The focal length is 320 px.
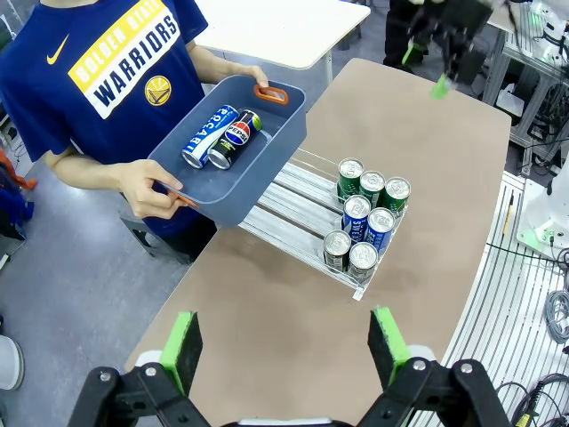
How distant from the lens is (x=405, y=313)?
0.625 meters

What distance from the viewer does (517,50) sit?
121.1 cm

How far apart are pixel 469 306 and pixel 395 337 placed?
77.2cm

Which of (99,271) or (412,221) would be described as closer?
(412,221)

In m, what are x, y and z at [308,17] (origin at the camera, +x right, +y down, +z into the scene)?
(0.103, -0.883, 1.230)

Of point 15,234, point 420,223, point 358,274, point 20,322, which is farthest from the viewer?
point 15,234

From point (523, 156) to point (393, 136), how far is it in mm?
1520

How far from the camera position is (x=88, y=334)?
1.587 m

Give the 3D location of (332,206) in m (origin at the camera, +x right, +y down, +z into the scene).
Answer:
(0.113, -0.024, 0.758)

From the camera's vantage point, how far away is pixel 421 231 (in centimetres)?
70.2

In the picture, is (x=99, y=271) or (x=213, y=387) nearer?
(x=213, y=387)

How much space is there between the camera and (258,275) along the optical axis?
71.0cm

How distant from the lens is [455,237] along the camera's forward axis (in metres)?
0.683

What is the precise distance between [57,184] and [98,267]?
1028 mm

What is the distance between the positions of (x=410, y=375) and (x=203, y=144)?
21.42 inches

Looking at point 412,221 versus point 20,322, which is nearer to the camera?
point 412,221

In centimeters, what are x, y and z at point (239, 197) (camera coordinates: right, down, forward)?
(-7.2, -2.9, 49.6)

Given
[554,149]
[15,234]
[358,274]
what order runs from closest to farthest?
[358,274] → [554,149] → [15,234]

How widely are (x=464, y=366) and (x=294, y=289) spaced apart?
60.5 centimetres

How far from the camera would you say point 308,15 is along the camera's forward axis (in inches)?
48.77

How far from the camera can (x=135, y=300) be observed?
167.1 centimetres

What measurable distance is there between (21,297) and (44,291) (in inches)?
11.39

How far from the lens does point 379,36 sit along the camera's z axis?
2487 mm
